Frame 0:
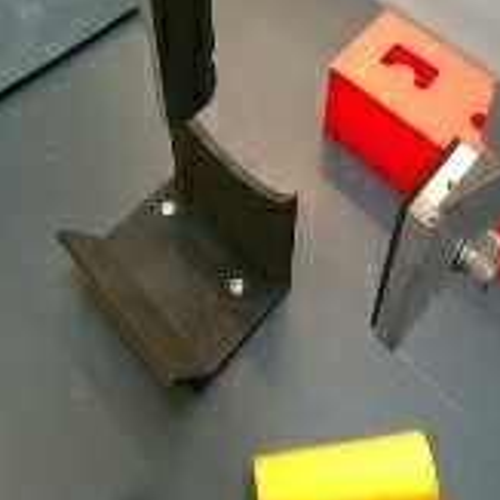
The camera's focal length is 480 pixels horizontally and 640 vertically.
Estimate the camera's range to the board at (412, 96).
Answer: 36.4 cm.
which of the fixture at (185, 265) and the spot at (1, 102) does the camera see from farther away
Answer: The spot at (1, 102).
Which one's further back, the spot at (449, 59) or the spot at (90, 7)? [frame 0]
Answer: The spot at (90, 7).
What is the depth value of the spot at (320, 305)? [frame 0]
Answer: 33.7 cm.
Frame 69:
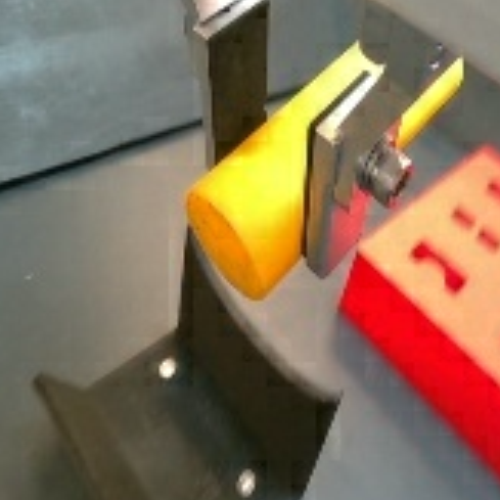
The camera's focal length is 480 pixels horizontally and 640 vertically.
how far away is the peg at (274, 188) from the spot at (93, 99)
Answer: 34.7 cm.
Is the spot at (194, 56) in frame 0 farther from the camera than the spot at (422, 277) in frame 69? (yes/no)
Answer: No.
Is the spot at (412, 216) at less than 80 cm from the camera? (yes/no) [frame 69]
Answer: Yes.
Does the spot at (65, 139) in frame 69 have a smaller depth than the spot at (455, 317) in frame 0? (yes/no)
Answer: No.
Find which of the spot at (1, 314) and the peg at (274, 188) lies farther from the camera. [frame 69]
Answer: The spot at (1, 314).
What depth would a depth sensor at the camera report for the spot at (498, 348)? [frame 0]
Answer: 31.9 cm.
